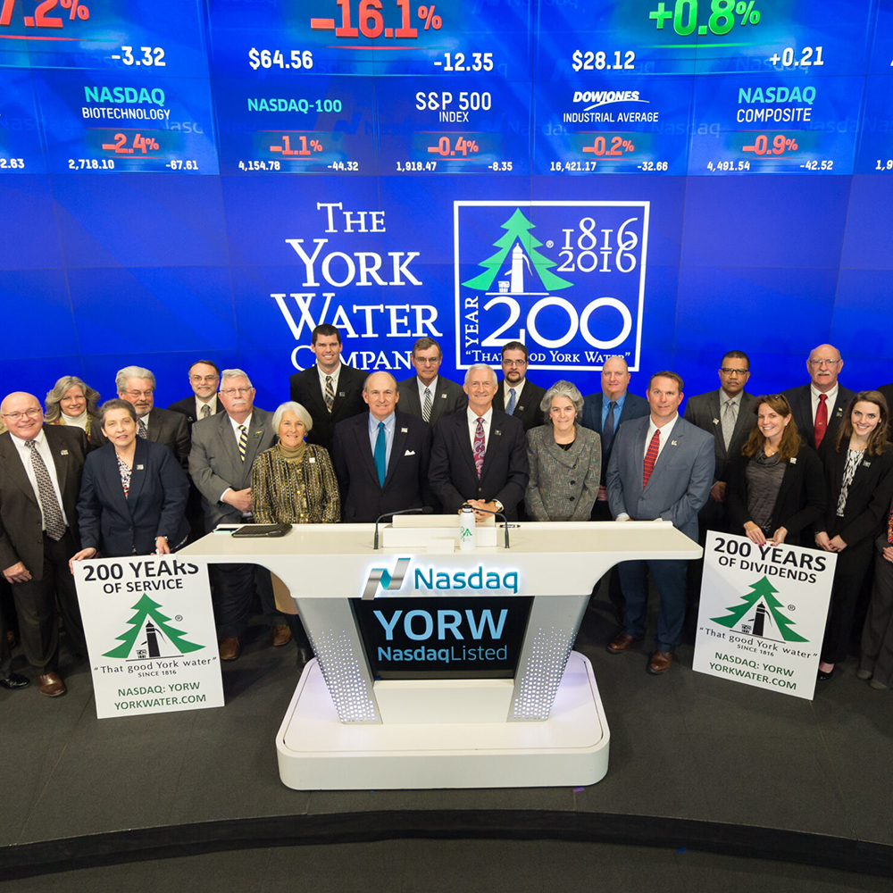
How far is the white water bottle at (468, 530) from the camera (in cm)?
252.5
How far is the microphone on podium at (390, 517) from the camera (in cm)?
379.1
